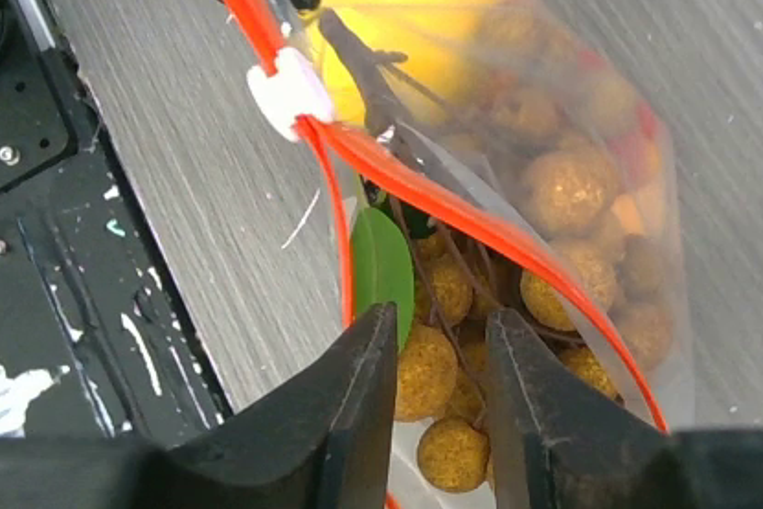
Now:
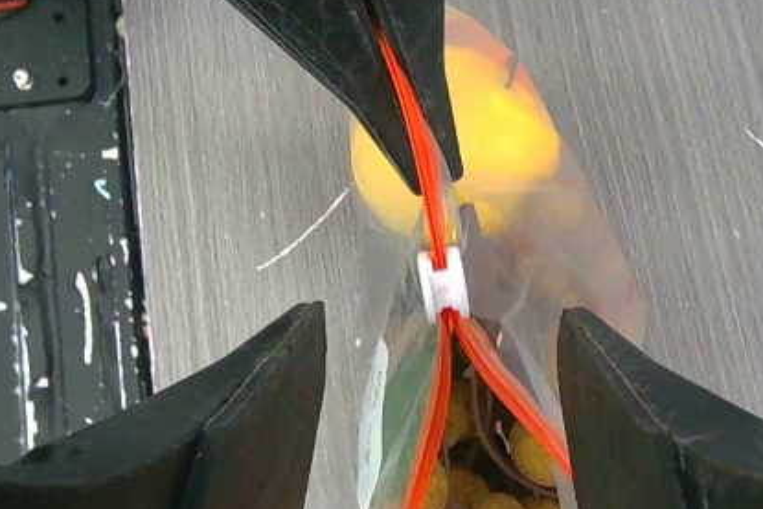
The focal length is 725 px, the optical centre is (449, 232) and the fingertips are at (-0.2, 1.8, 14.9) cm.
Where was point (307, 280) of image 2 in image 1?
[332, 238]
